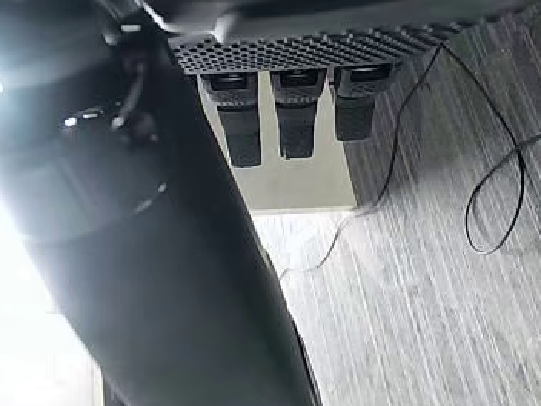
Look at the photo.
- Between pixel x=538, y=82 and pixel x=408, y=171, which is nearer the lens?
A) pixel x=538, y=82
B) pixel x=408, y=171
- A) pixel x=538, y=82
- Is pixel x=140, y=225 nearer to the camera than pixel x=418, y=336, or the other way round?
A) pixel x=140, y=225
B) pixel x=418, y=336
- A) pixel x=140, y=225
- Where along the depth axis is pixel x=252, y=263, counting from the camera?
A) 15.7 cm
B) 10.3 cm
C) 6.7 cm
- C) 6.7 cm
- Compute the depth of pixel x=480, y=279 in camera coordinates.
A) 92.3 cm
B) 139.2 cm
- A) 92.3 cm
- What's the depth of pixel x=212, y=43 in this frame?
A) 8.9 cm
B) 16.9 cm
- A) 8.9 cm
